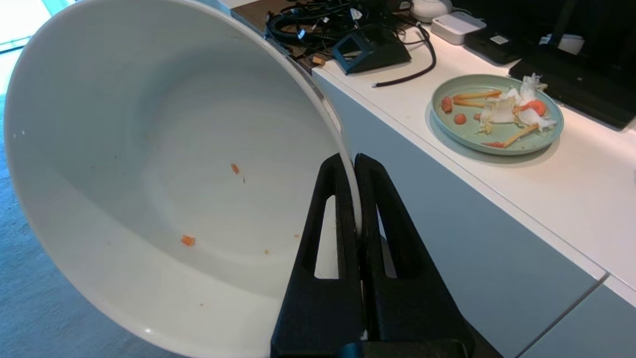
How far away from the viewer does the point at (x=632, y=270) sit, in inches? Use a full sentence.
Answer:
Looking through the camera, the point at (x=632, y=270) is about 16.0 in away.
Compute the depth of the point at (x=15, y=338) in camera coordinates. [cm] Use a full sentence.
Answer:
The point at (x=15, y=338) appears at a camera distance of 79.4 cm.
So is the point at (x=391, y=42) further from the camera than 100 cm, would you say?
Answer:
no
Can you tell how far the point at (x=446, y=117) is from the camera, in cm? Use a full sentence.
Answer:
From where the picture was taken, the point at (x=446, y=117) is about 58.8 cm away.
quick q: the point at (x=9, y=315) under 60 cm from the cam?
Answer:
no
